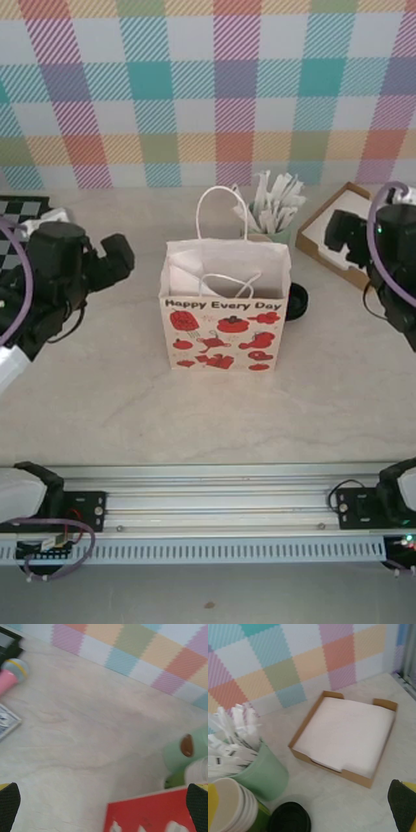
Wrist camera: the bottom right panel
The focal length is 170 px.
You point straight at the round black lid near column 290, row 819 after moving 24 millimeters left and 261 millimeters down.
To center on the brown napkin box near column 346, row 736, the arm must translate right.
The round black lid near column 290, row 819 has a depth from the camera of 360 millimeters.
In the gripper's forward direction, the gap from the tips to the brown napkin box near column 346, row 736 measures 300 millimeters.
